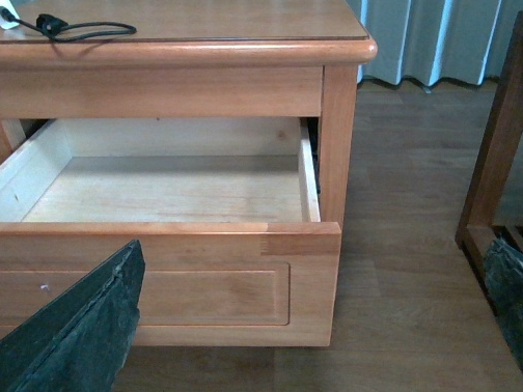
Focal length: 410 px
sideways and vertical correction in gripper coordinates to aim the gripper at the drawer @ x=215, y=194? Left: 8.3 cm, down: 23.6 cm
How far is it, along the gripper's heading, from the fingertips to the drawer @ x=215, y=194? 35.7 cm
